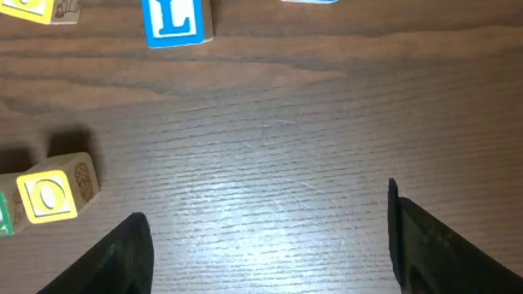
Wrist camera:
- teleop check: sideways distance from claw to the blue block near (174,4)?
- 4.4 cm left
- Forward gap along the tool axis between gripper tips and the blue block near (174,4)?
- approx. 12.7 cm
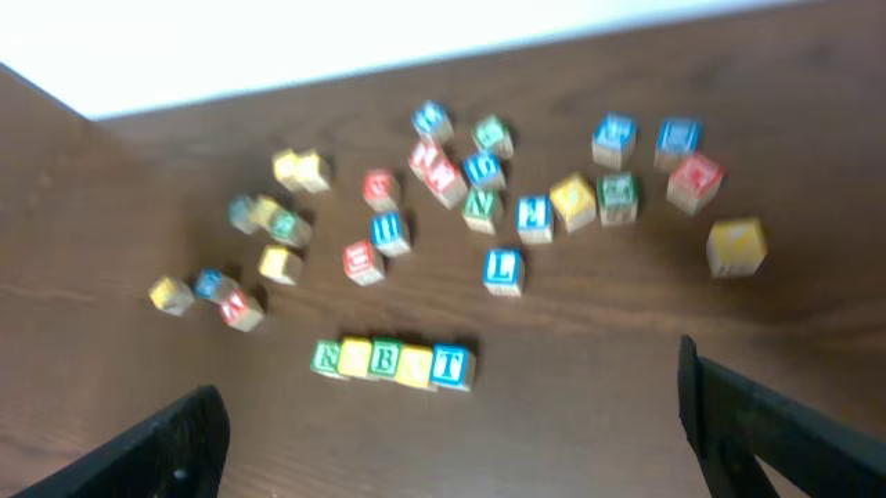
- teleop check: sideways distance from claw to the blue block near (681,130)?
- 21.3 cm right
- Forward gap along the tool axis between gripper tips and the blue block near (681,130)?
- approx. 33.2 cm
